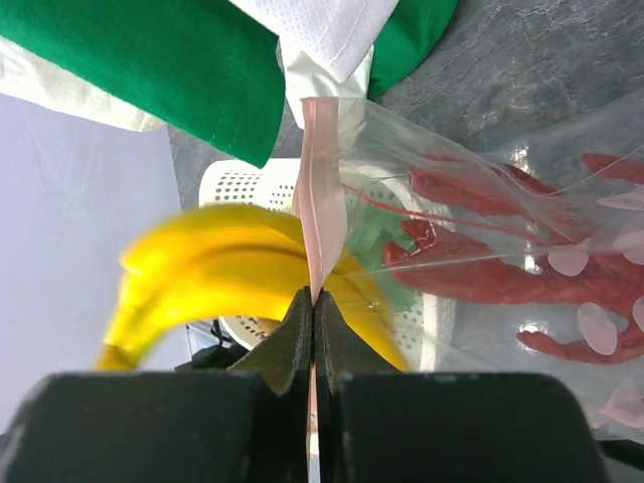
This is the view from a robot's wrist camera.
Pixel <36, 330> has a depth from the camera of sixty-nine centimetres.
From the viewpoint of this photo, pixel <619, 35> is twenty-five centimetres away.
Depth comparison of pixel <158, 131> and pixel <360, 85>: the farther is pixel <158, 131>.
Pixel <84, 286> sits seventy-four centimetres from the camera.
